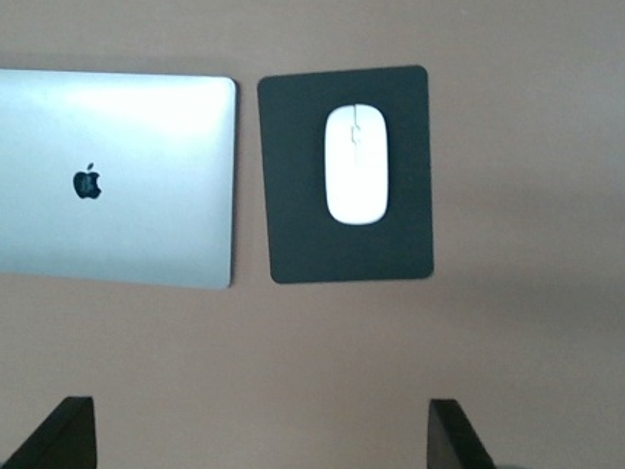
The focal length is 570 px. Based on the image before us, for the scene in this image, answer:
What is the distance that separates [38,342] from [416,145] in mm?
453

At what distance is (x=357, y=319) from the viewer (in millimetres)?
584

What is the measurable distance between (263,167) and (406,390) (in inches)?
10.75

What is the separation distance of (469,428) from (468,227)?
444 millimetres

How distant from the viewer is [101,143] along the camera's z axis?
55.8 centimetres

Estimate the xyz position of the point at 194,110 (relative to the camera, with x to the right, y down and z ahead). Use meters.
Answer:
(-0.114, -0.121, 0.544)

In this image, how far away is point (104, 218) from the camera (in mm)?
573

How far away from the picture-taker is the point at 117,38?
0.545 metres

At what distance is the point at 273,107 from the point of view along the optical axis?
0.548 meters

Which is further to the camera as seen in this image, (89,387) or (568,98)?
(89,387)

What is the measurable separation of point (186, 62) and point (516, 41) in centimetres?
31.4

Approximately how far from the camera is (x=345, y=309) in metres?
0.582

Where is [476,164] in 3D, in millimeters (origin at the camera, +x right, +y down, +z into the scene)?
(158, -68, 547)

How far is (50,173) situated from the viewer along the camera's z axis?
0.568m

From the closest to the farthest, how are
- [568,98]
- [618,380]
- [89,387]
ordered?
1. [568,98]
2. [618,380]
3. [89,387]

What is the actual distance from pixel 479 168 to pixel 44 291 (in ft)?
1.536

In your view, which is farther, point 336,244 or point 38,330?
point 38,330

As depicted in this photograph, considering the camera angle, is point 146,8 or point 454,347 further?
point 454,347

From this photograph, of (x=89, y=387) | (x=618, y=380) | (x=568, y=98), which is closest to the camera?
(x=568, y=98)

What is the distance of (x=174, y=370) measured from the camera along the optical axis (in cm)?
60.7

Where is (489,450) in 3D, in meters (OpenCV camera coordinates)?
(0.185, 0.225, 0.601)

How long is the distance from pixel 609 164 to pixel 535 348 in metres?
0.194

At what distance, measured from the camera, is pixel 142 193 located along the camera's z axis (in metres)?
0.564
